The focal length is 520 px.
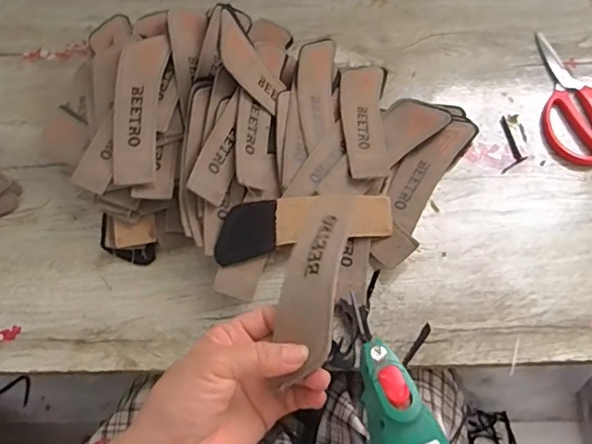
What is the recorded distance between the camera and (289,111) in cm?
54.0

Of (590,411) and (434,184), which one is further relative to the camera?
(590,411)

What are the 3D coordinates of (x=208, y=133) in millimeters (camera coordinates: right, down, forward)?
(-84, -85, 488)

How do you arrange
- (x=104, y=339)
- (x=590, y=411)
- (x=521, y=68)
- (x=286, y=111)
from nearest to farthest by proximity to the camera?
(x=104, y=339)
(x=286, y=111)
(x=521, y=68)
(x=590, y=411)

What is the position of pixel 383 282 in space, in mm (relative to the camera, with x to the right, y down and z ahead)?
(82, 56, 512)

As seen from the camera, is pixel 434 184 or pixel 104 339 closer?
pixel 104 339

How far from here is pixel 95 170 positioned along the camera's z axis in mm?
482

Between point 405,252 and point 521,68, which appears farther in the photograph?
point 521,68

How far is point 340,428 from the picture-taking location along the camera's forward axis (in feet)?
1.616

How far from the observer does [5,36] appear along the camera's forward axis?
637 millimetres

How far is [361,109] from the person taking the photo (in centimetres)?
56.5

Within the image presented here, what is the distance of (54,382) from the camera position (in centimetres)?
99.8

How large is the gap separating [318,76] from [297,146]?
0.091m

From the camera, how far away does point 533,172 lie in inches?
22.28

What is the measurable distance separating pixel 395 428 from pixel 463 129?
357 mm

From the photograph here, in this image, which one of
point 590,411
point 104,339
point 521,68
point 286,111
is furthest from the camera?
point 590,411

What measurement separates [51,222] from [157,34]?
0.223 meters

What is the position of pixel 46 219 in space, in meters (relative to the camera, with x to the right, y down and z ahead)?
(-0.256, -0.003, 0.526)

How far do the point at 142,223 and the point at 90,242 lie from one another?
0.060m

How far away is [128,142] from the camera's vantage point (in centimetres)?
48.6

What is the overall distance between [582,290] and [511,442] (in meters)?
0.572

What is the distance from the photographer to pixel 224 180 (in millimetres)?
490

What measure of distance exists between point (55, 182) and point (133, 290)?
0.507 feet
